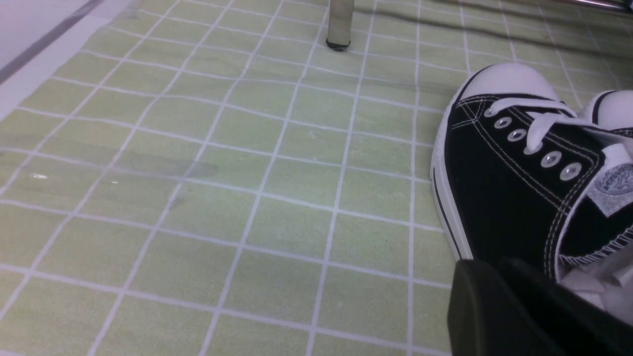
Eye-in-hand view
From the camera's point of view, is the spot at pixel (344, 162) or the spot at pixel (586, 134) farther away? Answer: The spot at pixel (344, 162).
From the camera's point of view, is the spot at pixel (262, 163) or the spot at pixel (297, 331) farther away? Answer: The spot at pixel (262, 163).
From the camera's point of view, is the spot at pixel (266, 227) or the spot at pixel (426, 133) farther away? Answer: The spot at pixel (426, 133).
